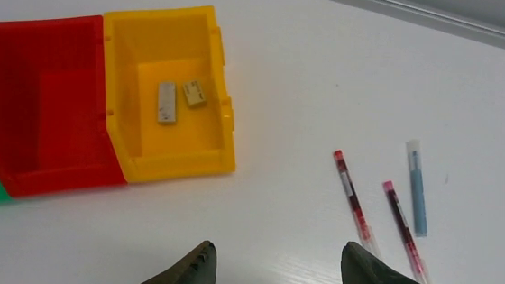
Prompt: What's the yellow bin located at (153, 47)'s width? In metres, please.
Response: 0.117m

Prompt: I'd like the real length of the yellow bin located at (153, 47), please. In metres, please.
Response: 0.183m

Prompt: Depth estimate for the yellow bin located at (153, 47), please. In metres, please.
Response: 0.423m

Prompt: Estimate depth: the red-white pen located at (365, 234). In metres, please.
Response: 0.404m

